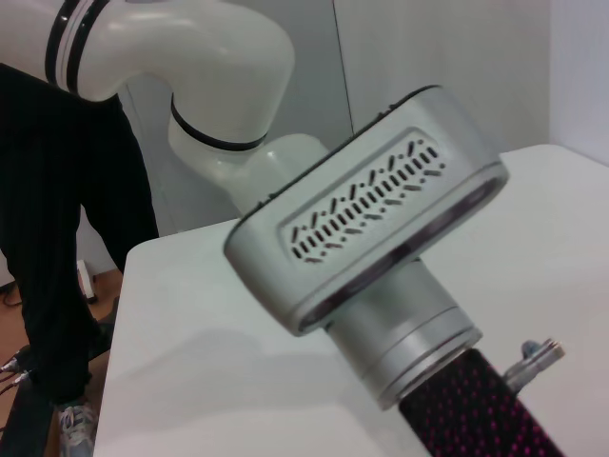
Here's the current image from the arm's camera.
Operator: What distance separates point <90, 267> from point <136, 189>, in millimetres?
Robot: 951 millimetres.
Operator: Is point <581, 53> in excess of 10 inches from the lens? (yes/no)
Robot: Yes.
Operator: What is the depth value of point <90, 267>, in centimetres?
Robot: 225.9 centimetres.
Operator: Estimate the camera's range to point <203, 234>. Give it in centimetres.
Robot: 72.3 centimetres.
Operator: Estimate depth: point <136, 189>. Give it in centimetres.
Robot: 144.2 centimetres.
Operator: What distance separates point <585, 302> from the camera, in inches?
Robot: 18.9 inches.
